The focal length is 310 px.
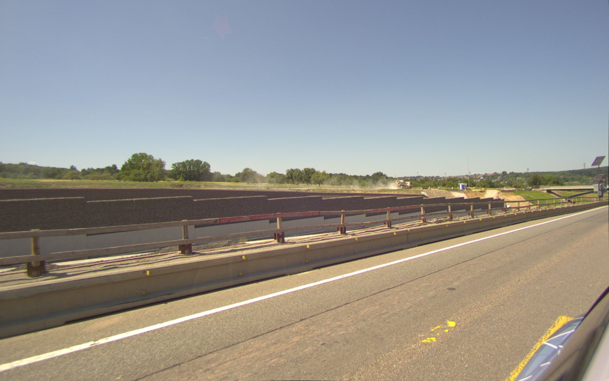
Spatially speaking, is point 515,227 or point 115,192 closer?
point 515,227

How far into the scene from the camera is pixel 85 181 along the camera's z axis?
76.6 metres

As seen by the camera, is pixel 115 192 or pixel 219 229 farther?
pixel 115 192

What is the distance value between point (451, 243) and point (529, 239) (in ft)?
8.86

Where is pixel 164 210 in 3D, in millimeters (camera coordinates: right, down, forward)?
(-14439, 2372, 33332)

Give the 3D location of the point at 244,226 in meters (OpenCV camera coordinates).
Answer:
(-6.93, 4.78, 39.06)

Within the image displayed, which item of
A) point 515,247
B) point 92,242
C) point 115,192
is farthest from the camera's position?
point 115,192

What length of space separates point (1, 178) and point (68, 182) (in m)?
17.8

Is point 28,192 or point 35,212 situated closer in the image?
point 35,212

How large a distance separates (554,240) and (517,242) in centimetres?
143

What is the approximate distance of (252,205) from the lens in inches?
1580

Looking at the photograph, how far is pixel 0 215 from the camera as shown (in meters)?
25.3

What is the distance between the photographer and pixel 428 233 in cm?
943

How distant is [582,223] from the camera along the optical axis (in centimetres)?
1370

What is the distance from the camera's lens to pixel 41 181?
2492 inches

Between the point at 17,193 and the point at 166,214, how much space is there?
160 feet

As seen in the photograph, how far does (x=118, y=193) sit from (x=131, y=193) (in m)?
2.62

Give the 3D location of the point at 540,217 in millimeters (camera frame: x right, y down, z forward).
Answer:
(13401, 1660, 17590)

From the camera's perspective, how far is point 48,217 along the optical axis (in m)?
27.2

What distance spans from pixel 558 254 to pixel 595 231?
5942 millimetres

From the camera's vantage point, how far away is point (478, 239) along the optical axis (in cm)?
970

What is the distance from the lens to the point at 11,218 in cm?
2573

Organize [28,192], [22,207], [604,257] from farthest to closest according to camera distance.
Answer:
[28,192], [22,207], [604,257]
